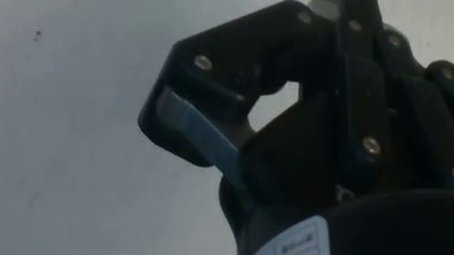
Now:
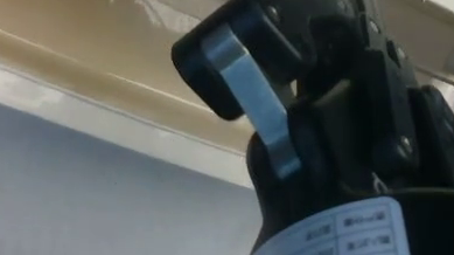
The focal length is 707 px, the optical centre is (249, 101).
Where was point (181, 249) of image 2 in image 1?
out of view
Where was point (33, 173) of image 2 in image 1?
out of view
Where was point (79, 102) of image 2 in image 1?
out of view
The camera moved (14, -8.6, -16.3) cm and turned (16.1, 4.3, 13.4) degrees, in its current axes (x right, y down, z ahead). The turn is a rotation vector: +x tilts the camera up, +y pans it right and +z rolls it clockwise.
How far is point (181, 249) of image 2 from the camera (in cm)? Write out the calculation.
Same point in image 1: out of view, so can't triangulate
Depth ≈ 57.1 cm
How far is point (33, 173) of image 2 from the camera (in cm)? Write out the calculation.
Same point in image 1: out of view, so can't triangulate
Depth ≈ 52.7 cm
